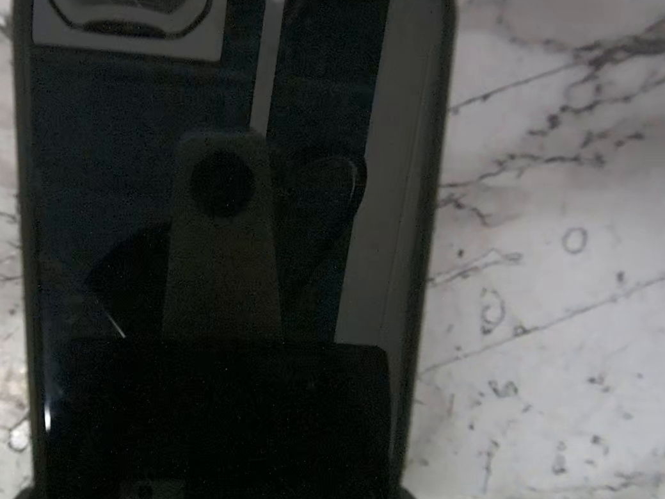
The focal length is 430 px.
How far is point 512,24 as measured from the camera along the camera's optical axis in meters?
0.10

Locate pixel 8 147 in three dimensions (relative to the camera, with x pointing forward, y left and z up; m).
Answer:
(0.071, 0.062, 0.019)

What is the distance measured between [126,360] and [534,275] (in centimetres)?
9.1

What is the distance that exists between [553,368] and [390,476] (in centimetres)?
4.9

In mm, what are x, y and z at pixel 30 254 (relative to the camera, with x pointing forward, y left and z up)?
(70, 57, -1)

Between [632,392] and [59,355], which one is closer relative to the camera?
[59,355]

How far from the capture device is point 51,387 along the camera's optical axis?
73 millimetres

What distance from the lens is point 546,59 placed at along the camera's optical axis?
101mm

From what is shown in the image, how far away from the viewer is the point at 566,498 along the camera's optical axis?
0.416 ft

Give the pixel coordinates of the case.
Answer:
[226,200]

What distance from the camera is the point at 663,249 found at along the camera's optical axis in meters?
0.12

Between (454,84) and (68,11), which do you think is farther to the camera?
(454,84)

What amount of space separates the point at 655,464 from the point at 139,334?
133mm

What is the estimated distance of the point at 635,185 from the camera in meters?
0.11

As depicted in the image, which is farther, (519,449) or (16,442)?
(519,449)

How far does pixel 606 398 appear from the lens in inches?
4.85

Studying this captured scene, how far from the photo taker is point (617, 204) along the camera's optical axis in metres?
0.11

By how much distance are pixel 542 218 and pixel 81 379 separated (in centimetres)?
10.3
